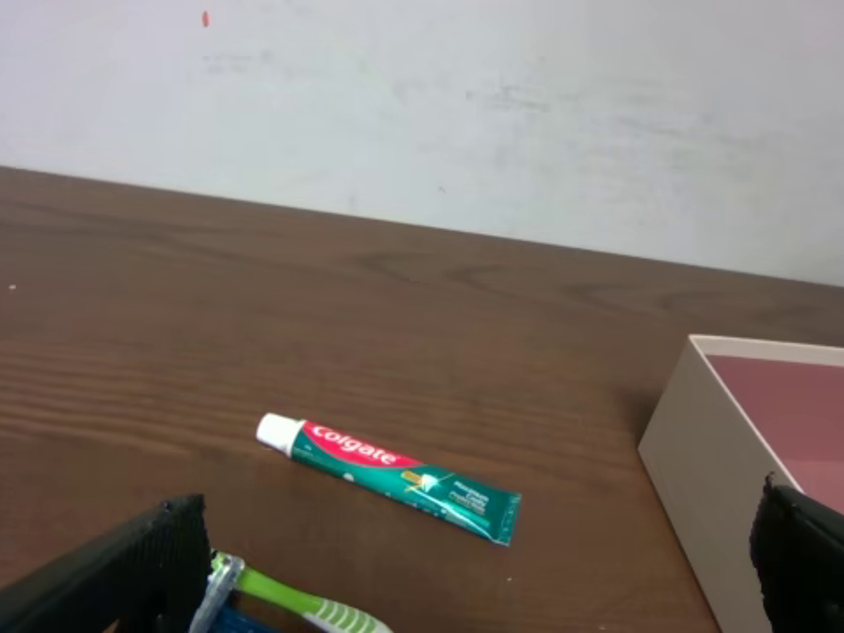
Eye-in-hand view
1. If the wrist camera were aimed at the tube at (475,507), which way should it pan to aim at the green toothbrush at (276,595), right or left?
left
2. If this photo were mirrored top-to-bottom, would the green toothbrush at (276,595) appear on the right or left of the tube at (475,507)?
left
